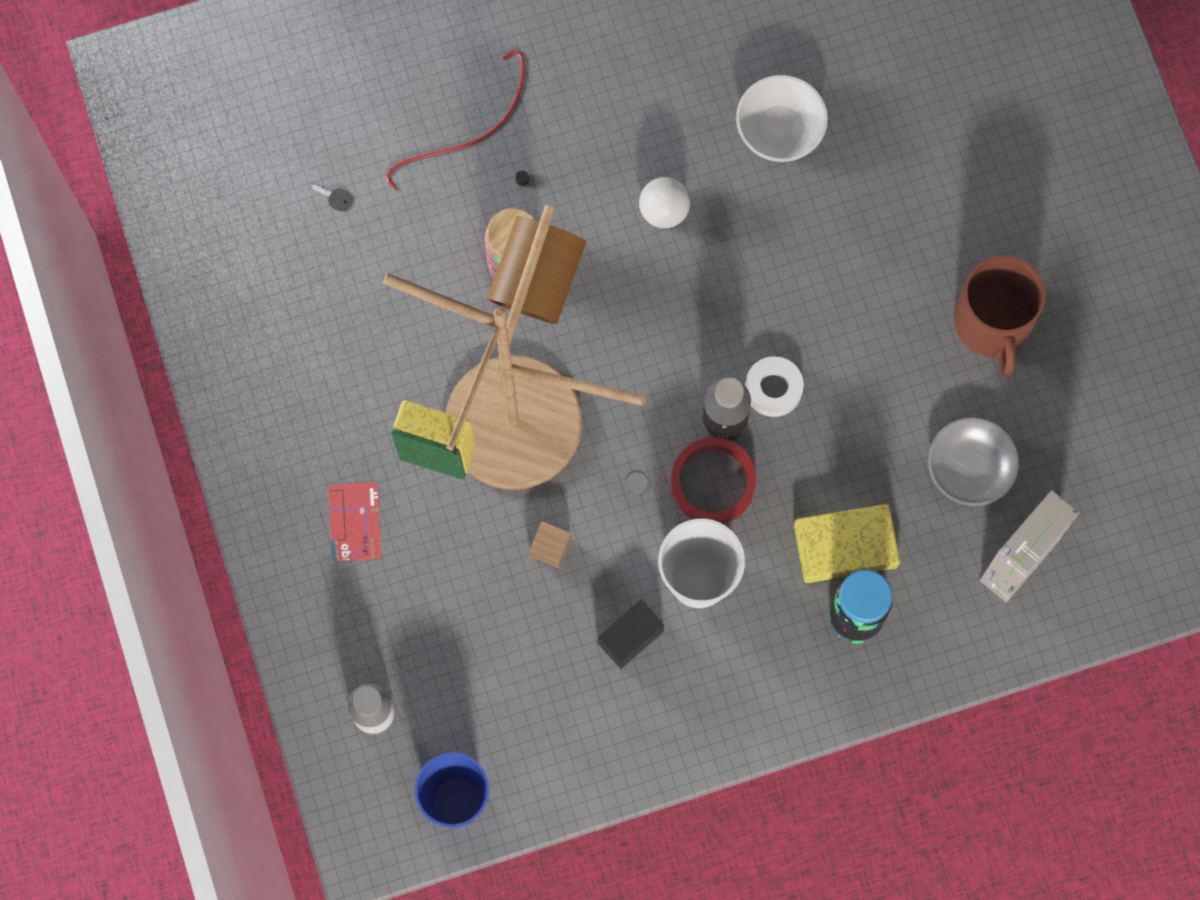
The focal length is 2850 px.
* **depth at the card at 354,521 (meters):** 3.1
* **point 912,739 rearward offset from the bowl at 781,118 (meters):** 0.5
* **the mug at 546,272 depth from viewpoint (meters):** 2.9
